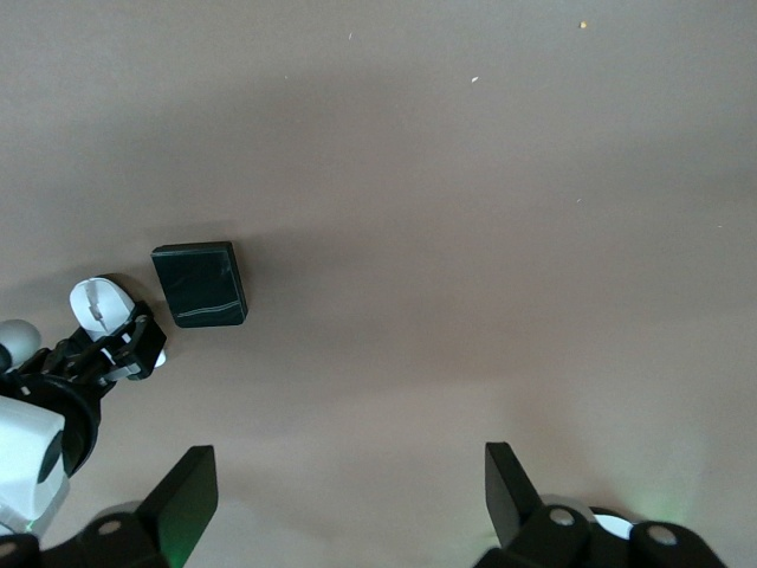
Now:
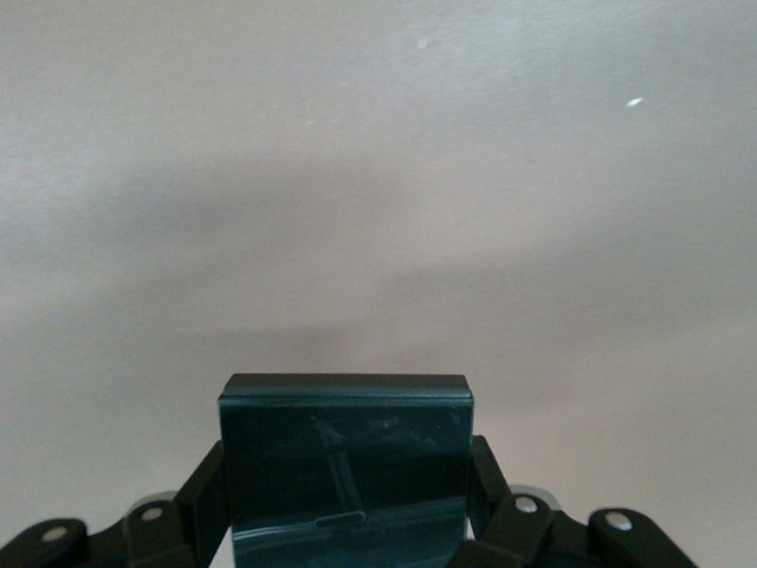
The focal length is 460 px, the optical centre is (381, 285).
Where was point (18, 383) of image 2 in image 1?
[123, 212]
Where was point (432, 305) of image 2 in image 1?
[354, 190]
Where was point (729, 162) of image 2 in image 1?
[534, 119]
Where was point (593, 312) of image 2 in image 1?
[451, 204]
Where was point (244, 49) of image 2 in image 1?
[252, 31]
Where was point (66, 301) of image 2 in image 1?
[151, 167]
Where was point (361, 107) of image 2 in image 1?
[315, 69]
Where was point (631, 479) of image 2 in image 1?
[476, 314]
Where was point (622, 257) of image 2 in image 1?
[469, 171]
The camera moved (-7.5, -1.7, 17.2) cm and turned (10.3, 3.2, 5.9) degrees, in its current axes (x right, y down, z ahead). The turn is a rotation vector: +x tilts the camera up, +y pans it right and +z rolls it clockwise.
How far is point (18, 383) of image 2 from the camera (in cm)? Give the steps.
In image 1: (123, 212)
Lens distortion: small
Corrected for the turn = (123, 212) rotated by (-10.3, -3.2, -5.9) degrees = (88, 323)
Disparity in x = 88 - 18 = 70 px
Pixels from centre = 88 - 381 = -293 px
Depth = (focal length * move right - pixels from centre * move ahead) / disparity = (460 * (-7.5) - (-293) * 17.2) / 70 = (-3450 - (-5039.6)) / 70 = 1589.6 / 70 = 22.7 cm
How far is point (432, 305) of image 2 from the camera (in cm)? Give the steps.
In image 1: (354, 190)
Lens distortion: small
Corrected for the turn = (354, 190) rotated by (-10.3, -3.2, -5.9) degrees = (324, 278)
Disparity in x = 324 - 432 = -108 px
Pixels from centre = 324 - 381 = -57 px
Depth = (focal length * move right - pixels from centre * move ahead) / disparity = (460 * (-7.5) - (-57) * 17.2) / (-108) = (-3450 - (-980.4)) / (-108) = -2469.6 / (-108) = 22.9 cm
